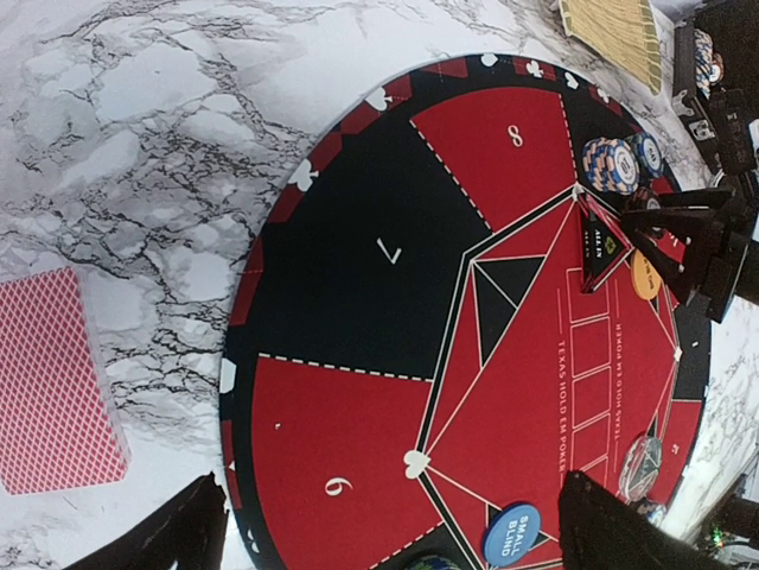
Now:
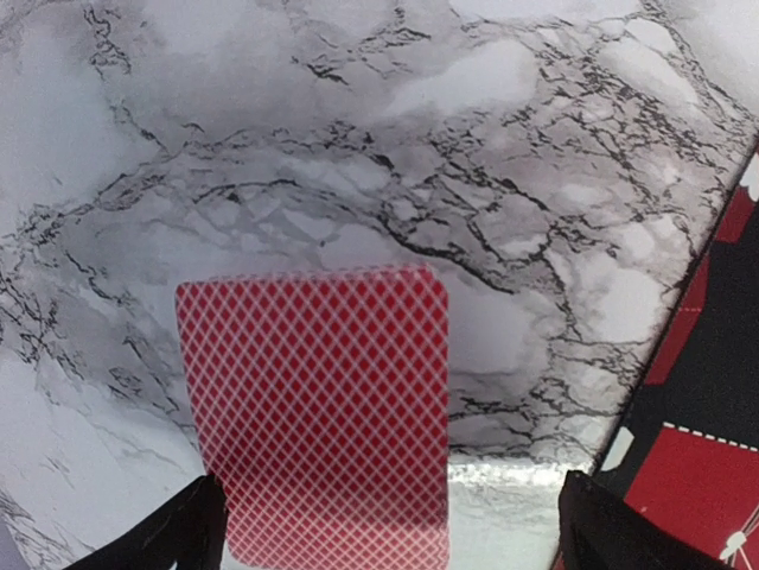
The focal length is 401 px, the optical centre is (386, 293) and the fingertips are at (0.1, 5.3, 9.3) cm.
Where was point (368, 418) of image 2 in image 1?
[52, 366]
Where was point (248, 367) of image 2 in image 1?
out of view
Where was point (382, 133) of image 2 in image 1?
[57, 198]
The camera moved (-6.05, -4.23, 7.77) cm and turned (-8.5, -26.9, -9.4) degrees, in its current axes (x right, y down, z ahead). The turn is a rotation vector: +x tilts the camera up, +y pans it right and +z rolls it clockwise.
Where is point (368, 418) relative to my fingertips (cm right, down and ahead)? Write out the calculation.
Same point in image 1: (52, 366)
Lens distortion: large, but it has little effect on this depth
With the camera's turn undone = (52, 366) rotated by (8.5, 26.9, 9.4) degrees = (294, 266)
Parallax in y = 266 - 418 = -152 px
Pixels from centre = 266 - 293 = -27 px
Depth = (focal length * move down - pixels from centre * move ahead) / parallax = (401 * (-4.23) - (-27) * 7.77) / (-152) = (-1696.23 - (-209.79)) / (-152) = -1486.44 / (-152) = 9.8 cm
Right of the camera ≈ -0.5 cm
Down from the camera ≈ 3.2 cm
Offset = (right, down, depth) - fingertips = (-0.5, 3.2, 9.8) - (0.1, 5.3, 9.3) = (-0.6, -2.1, 0.5) cm
Between the fingers? maybe
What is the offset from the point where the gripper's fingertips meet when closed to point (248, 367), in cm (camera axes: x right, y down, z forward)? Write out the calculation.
Same point in image 1: out of view, so can't triangulate
Depth by eye ≈ 8.9 cm
Right of the camera = (x - centre x) * depth / focal length = (248 - 386) * 8.9 / 401 = -3.1 cm
Down from the camera = (y - centre y) * depth / focal length = (367 - 293) * 8.9 / 401 = 1.6 cm
Offset = (right, down, depth) - fingertips = (-3.1, 1.6, 8.9) - (0.1, 5.3, 9.3) = (-3.2, -3.7, -0.4) cm
Between the fingers? no
